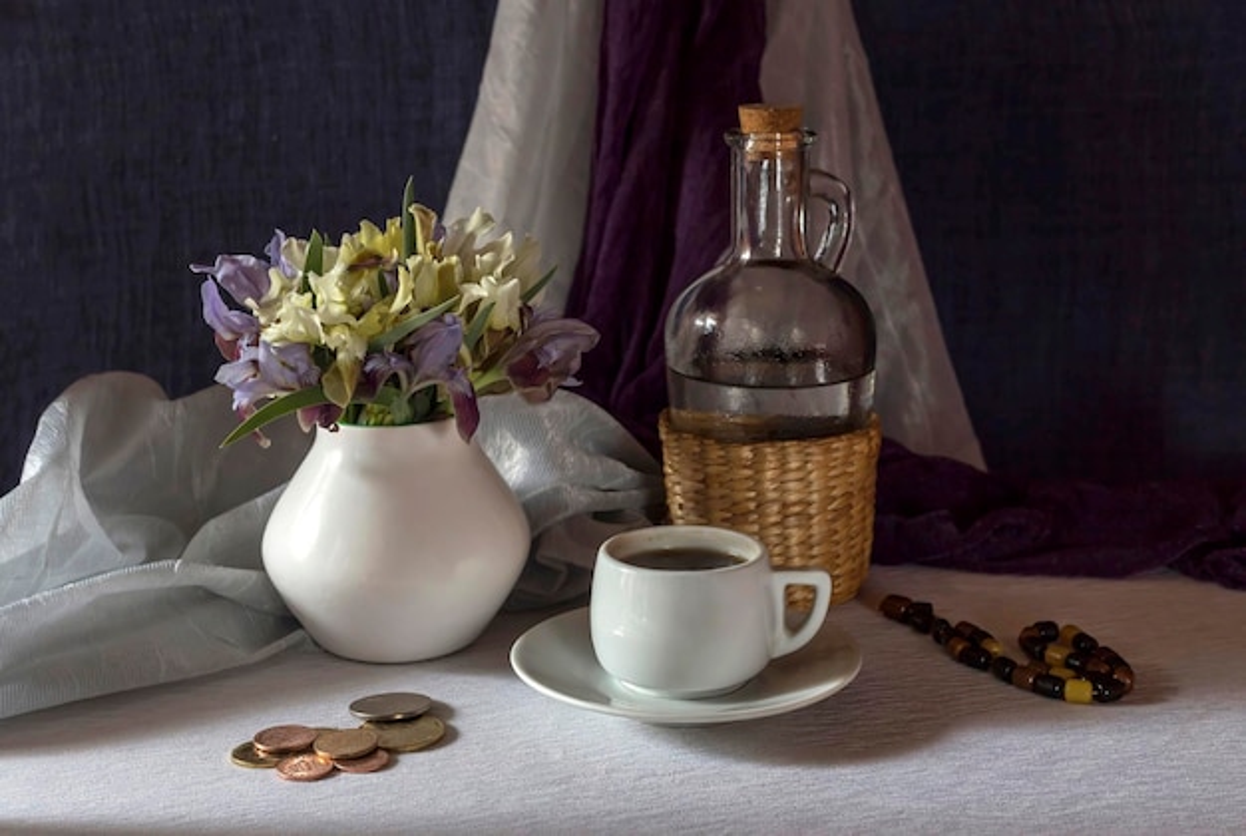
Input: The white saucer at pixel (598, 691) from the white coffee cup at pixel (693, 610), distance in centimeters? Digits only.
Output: 5.0
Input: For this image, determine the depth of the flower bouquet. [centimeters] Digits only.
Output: 92.0
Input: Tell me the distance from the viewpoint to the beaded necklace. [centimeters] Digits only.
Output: 96.5
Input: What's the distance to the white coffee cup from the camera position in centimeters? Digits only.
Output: 88.2
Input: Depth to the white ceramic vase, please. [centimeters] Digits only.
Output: 93.4
